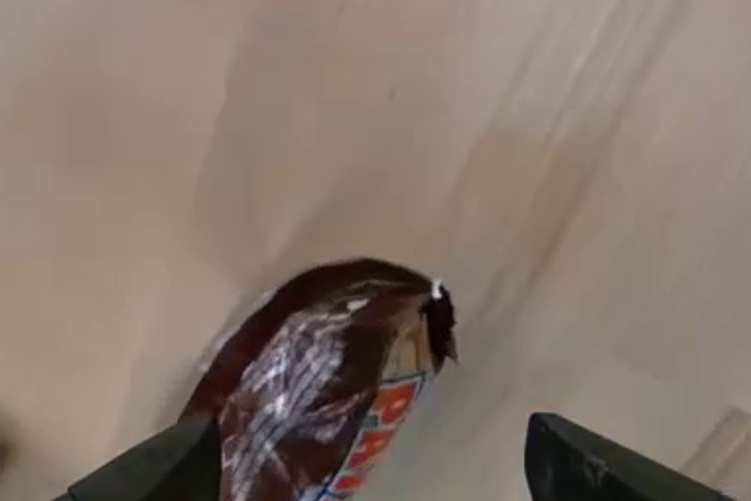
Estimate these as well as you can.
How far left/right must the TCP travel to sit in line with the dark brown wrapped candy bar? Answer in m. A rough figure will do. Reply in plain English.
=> The lateral shift required before the jaws line up with the dark brown wrapped candy bar is 0.01 m to the left.
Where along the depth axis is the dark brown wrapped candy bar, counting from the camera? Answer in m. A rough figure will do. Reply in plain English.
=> From where the picture was taken, the dark brown wrapped candy bar is about 0.12 m away.
